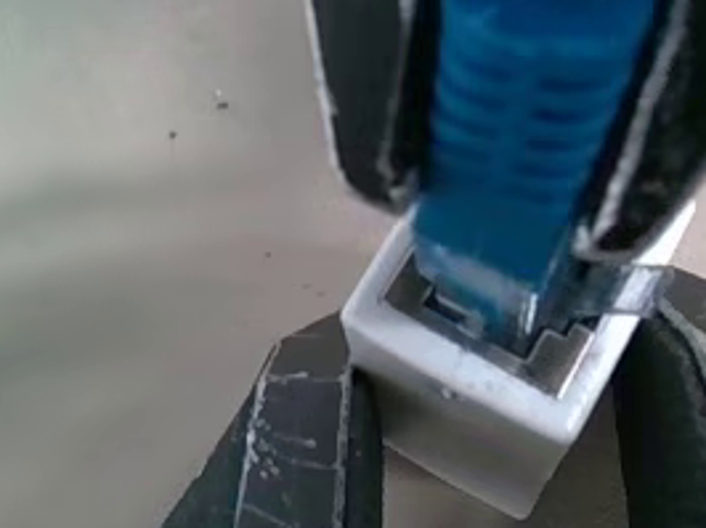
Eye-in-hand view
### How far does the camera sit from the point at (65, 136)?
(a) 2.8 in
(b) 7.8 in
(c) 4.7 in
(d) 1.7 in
(c)

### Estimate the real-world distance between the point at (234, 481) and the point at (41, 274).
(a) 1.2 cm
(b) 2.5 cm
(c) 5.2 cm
(c)

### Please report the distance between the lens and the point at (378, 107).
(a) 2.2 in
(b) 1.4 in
(a)

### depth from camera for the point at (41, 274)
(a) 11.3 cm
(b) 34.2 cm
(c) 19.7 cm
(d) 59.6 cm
(a)

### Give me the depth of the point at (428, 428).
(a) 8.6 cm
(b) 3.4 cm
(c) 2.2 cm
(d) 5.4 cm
(a)

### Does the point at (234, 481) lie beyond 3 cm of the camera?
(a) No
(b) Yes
(b)

